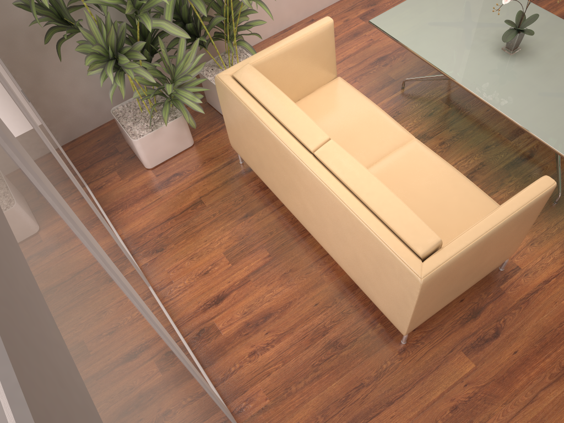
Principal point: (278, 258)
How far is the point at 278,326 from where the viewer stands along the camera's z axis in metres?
2.91

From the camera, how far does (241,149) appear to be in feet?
10.7

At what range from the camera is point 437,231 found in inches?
105

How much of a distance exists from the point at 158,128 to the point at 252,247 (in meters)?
1.10

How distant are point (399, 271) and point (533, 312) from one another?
1117 millimetres

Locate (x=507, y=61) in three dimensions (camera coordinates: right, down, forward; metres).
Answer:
(1.45, -1.24, 3.07)

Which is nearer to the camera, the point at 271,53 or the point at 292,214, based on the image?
the point at 271,53

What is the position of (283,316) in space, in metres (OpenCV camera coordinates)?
(0.03, 0.35, 2.94)

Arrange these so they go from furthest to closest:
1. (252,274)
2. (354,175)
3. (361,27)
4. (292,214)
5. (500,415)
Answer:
(361,27)
(292,214)
(252,274)
(500,415)
(354,175)

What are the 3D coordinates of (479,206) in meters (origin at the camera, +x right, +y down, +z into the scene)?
(1.12, -0.29, 2.70)

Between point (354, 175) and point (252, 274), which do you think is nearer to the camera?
point (354, 175)

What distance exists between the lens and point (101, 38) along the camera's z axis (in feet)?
8.84

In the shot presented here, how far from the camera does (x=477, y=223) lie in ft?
7.26

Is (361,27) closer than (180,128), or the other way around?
(180,128)

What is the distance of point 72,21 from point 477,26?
2576 millimetres

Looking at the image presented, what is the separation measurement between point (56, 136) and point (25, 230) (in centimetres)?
375

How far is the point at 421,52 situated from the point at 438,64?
16 cm

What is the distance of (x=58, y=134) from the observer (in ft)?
12.5

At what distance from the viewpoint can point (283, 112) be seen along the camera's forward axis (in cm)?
266

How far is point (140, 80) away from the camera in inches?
128

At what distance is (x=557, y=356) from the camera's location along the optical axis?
266 centimetres

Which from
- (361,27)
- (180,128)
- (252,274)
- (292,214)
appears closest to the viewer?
(252,274)

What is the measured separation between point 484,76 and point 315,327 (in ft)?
6.16
